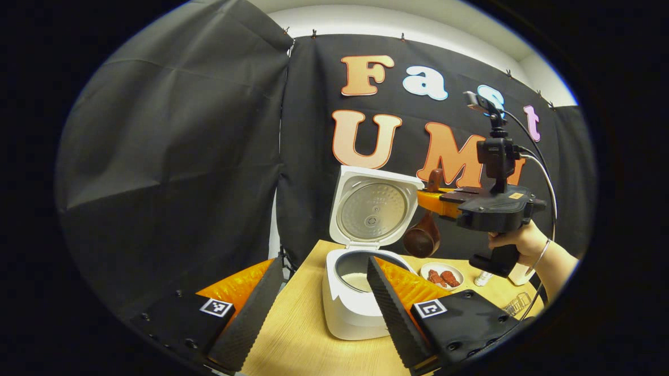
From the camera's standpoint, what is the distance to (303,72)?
0.81 m

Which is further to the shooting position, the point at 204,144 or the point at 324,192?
the point at 324,192

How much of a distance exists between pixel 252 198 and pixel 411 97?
0.92 metres

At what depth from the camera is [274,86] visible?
741 mm

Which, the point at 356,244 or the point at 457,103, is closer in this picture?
the point at 356,244

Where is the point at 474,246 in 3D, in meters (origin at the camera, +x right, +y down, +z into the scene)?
(0.759, 0.352, 0.714)

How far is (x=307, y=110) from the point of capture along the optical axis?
2.832 ft

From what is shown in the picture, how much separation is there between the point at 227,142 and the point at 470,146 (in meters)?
1.03

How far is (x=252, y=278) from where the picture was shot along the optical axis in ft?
0.33

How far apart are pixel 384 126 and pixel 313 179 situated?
0.47 metres

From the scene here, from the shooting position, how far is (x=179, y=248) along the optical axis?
0.39 meters

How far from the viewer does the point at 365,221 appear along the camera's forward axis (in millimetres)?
479

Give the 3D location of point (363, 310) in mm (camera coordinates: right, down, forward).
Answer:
(50, 222, 226)

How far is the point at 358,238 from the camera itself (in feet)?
1.64

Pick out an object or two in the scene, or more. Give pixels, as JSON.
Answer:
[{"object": "table", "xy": [302, 349]}]

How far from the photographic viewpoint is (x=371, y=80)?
749 millimetres

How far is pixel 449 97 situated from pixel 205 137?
1044 millimetres

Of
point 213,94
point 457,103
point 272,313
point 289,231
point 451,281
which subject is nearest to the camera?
point 272,313
